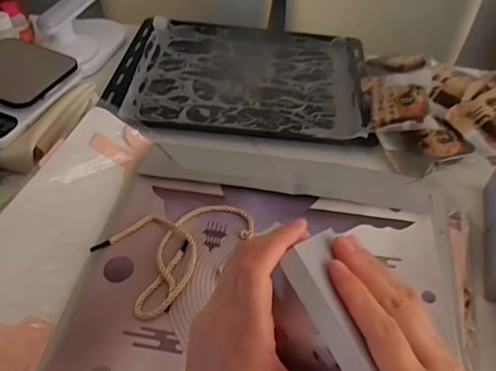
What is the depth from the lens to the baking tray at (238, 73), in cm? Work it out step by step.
Opposite edges: (104, 89), (368, 117)
Real size across the view: about 43.1 cm
Size in the image = sqrt((368 - 104)^2 + (117 - 89)^2) = 265 px
Focal length: about 450 px
Distance from the camera = focal length * real size / size in the image = 450 * 43.1 / 265 = 73.2 cm
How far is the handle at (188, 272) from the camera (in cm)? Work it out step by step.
Opposite edges: (134, 306), (254, 223)
Real size across the view: about 15.2 cm
Size in the image = sqrt((254 - 134)^2 + (306 - 223)^2) = 146 px
Distance from the camera = focal length * real size / size in the image = 450 * 15.2 / 146 = 46.8 cm
